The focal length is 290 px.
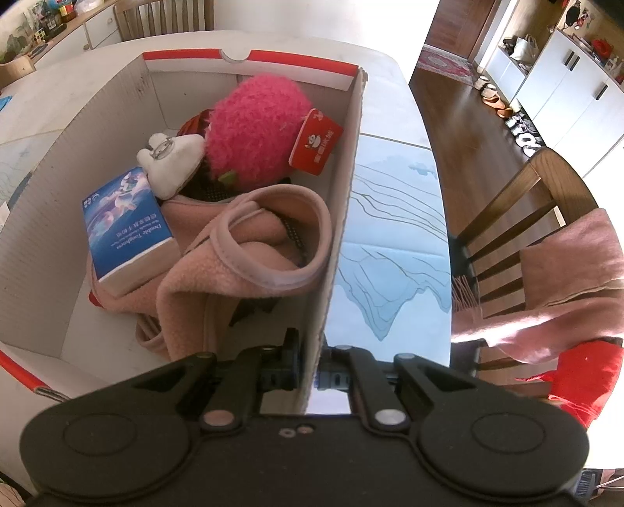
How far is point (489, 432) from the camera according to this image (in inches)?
1.79

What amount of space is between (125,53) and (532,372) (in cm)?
101.9

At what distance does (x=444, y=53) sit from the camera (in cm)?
206.2

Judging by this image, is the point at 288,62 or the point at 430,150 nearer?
the point at 288,62

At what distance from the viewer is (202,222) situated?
186mm

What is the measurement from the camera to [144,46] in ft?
1.280

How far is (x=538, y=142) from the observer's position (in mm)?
1467

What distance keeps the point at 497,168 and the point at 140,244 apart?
1.896 metres

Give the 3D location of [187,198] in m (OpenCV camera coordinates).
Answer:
(-0.084, -0.048, 0.192)

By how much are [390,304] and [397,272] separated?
0.031 meters

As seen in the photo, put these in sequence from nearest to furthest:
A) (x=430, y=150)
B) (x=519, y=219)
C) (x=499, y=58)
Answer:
(x=430, y=150)
(x=519, y=219)
(x=499, y=58)

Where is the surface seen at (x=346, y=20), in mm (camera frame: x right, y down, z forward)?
(167, -991, 849)

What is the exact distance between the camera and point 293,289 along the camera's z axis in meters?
0.123

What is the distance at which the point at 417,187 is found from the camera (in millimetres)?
288

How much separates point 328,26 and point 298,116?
3.700 ft

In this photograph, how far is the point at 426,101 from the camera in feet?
5.280

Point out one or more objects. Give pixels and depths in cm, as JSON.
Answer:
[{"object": "cardboard box", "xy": [340, 217], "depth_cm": 13.3}]

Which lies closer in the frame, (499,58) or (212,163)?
(212,163)
